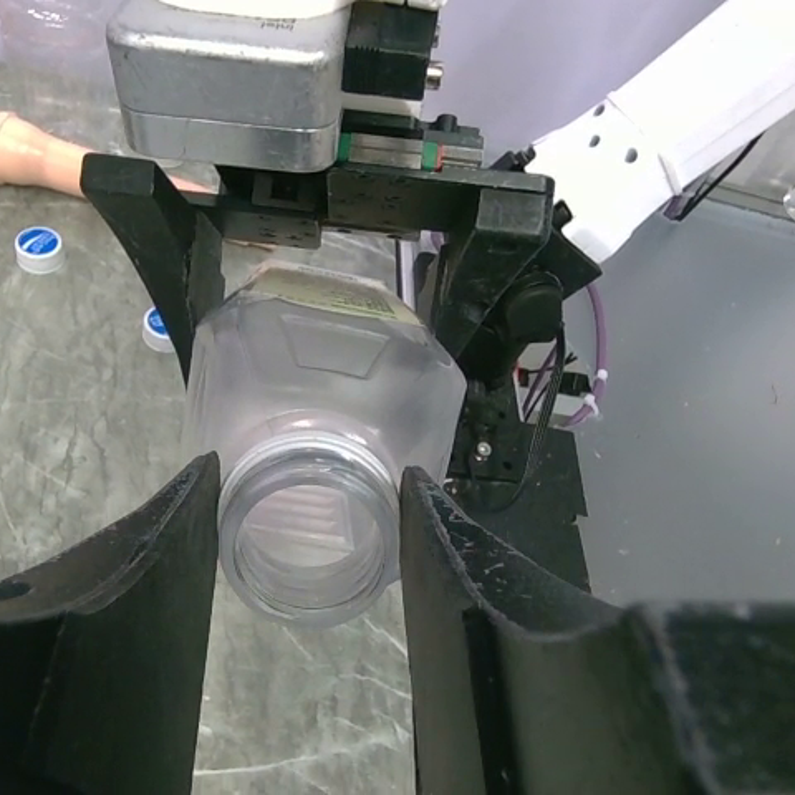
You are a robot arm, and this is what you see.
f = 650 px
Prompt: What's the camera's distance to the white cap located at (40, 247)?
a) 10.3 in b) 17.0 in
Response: b)

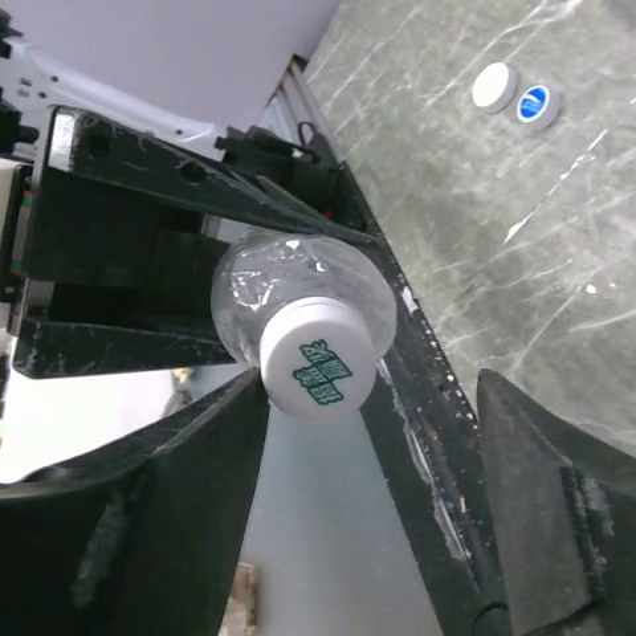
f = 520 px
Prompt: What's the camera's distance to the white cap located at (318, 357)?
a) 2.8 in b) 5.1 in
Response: b)

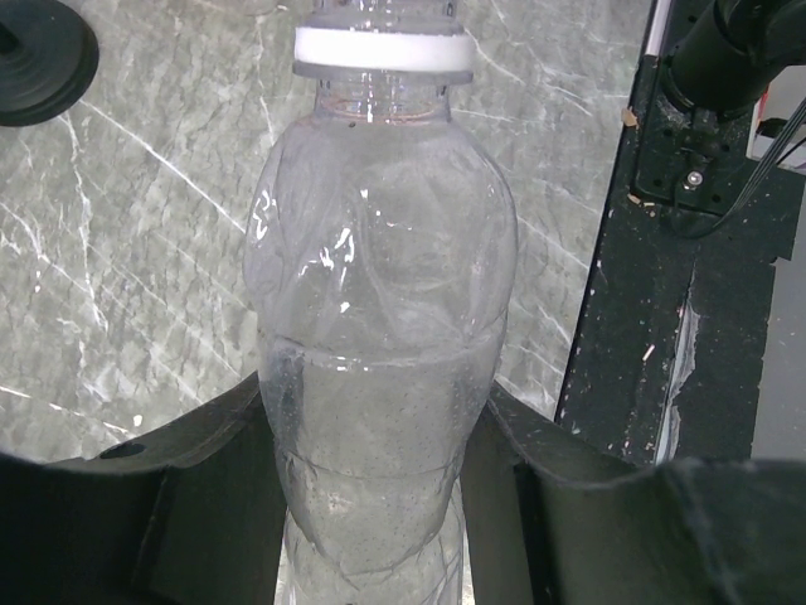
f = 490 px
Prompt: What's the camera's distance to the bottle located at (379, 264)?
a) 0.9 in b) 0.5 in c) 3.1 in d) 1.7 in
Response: c)

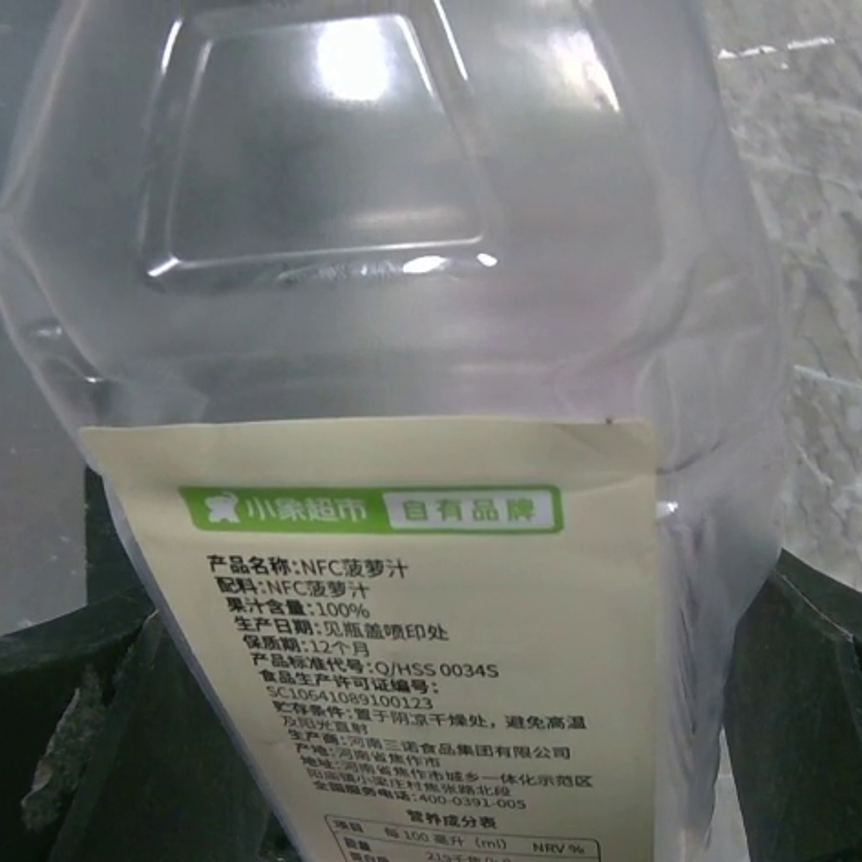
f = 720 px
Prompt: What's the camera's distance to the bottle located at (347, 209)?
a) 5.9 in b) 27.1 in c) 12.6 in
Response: c)

